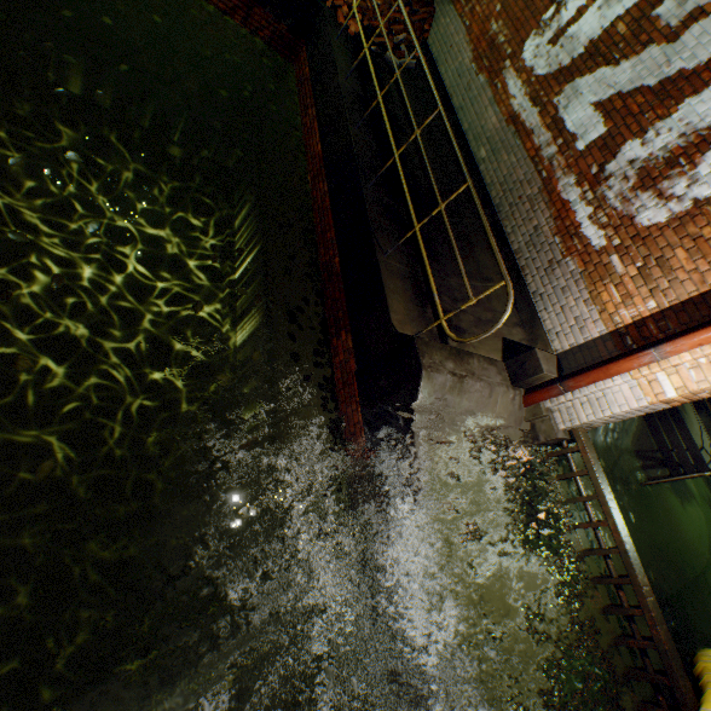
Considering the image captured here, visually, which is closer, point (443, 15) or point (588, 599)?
point (588, 599)

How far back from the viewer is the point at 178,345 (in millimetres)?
7726

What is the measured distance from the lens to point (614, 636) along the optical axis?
4.56 meters

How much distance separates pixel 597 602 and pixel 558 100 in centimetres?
683

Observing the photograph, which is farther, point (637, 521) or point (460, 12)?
point (460, 12)

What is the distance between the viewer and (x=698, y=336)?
3903 mm

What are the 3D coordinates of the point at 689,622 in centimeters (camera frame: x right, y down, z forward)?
(522, 417, 624)

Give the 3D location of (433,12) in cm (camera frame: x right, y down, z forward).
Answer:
(168, -744, 841)

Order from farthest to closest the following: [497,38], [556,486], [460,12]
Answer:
[460,12], [497,38], [556,486]

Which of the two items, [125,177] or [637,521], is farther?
[125,177]

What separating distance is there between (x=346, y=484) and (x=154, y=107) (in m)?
9.21

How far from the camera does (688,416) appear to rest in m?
8.64

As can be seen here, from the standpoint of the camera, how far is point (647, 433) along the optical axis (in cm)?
793

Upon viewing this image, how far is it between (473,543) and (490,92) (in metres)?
7.24

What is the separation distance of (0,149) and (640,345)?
10.6 metres

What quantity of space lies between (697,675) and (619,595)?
4.20ft

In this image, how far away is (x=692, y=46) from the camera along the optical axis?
465 cm

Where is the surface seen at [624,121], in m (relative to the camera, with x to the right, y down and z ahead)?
(3.46, -3.01, 5.08)

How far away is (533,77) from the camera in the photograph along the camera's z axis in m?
6.23

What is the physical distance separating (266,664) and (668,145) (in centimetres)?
858

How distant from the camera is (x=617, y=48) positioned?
530cm

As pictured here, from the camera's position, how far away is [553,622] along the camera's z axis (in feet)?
14.2

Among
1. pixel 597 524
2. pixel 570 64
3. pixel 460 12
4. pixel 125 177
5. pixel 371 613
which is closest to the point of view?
pixel 371 613
